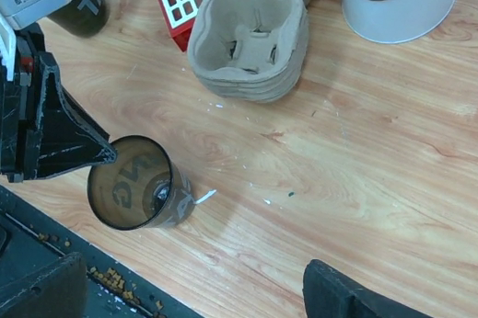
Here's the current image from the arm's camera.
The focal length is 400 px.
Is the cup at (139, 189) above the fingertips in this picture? yes
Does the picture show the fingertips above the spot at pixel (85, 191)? no
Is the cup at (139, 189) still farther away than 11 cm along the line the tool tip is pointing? yes
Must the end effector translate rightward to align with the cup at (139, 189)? no
